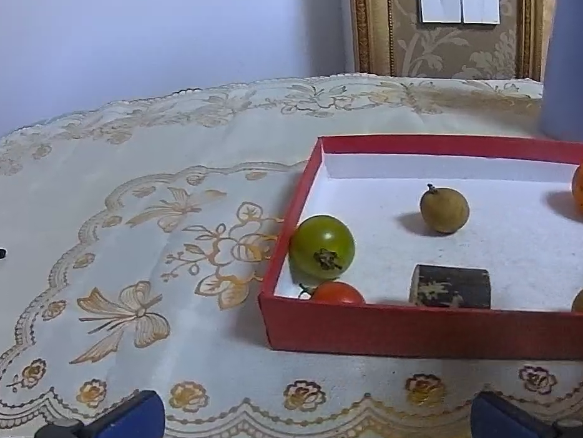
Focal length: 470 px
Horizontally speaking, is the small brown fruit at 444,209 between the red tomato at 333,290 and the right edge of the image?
yes
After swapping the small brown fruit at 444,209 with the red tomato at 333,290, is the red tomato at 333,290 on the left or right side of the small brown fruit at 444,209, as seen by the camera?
right
